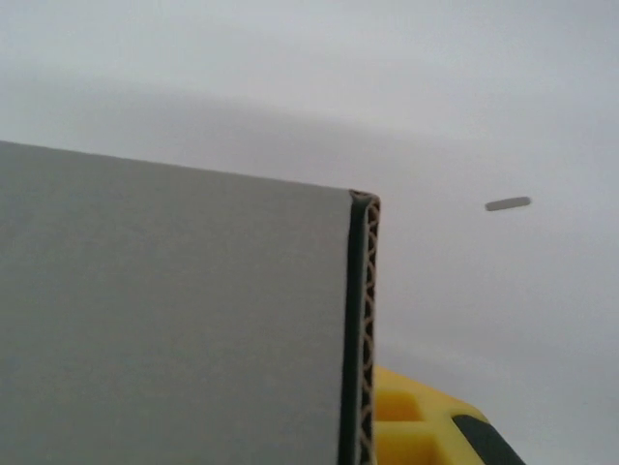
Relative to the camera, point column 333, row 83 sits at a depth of 0.325 m.
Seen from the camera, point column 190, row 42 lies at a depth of 0.336 m.
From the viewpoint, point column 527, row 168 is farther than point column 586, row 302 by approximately 0.041 m.
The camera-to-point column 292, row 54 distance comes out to 0.336 m.
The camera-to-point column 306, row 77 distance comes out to 0.326 m.
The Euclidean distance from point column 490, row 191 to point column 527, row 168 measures 0.041 m.
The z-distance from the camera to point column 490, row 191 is 0.292 m.
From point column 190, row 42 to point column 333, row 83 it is 0.135 m.
